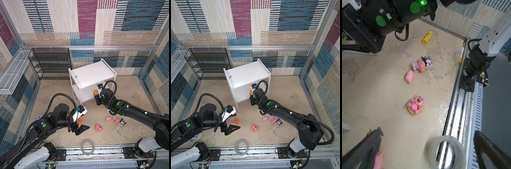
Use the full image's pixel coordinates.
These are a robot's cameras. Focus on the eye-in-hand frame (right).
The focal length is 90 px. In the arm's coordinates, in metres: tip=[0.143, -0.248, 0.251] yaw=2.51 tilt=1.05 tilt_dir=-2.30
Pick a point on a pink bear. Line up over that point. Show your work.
Pink bear: pixel (416, 104)
Going straight down, the gripper lands at: (413, 144)
Error right in the image ~ -0.001 m
Error up in the image ~ 0.107 m
Image right, in the arm's axes = (cos(yaw), sin(yaw)) = (cos(2.51), sin(2.51)) = (-0.807, 0.590)
Image up, in the arm's axes = (-sin(yaw), cos(yaw)) = (-0.590, -0.807)
Move = error right * image right + error up * image up = -0.001 * (-0.807, 0.590) + 0.107 * (-0.590, -0.807) = (-0.062, -0.087) m
New position = tip + move = (0.143, -0.248) + (-0.062, -0.087) = (0.081, -0.335) m
Distance to move = sqrt((-0.062)**2 + (-0.087)**2) = 0.107 m
Lined up before the move (within 0.02 m)? 0.107 >= 0.02, so no
